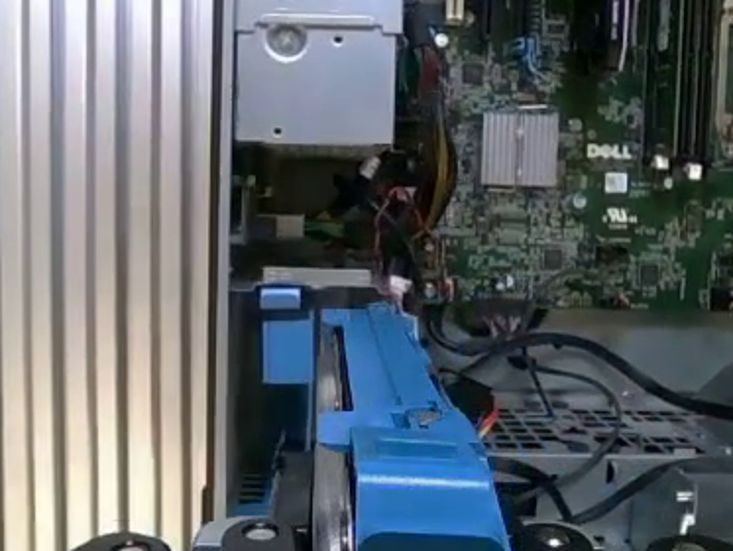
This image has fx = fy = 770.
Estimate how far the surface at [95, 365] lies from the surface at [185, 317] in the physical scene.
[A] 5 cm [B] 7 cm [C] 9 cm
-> B
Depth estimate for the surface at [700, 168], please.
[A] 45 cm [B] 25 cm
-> A
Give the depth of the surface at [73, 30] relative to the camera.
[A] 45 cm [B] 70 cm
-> A
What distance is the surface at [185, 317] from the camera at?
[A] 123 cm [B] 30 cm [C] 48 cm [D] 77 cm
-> C
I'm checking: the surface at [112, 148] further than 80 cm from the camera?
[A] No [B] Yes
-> A
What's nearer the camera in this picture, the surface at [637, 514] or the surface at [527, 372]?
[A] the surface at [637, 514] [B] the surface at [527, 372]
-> A
